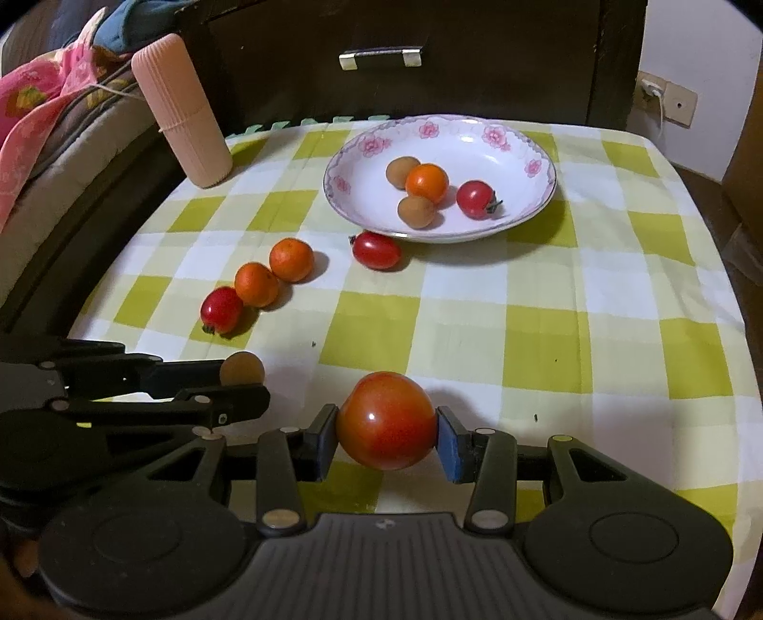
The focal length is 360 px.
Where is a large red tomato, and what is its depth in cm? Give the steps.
Location: (387, 418)
Edges: (348, 397), (430, 450)
Apparent span = √((430 - 348)² + (450 - 397)²) = 98 px
Physical span ≈ 3.6 cm
Depth = focal length × physical span / apparent span = 360 × 3.6 / 98 = 13.2 cm
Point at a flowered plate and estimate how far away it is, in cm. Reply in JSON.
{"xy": [480, 149], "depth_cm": 29.3}
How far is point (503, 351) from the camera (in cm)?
20.6
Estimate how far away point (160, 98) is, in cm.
24.0
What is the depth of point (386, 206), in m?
0.273
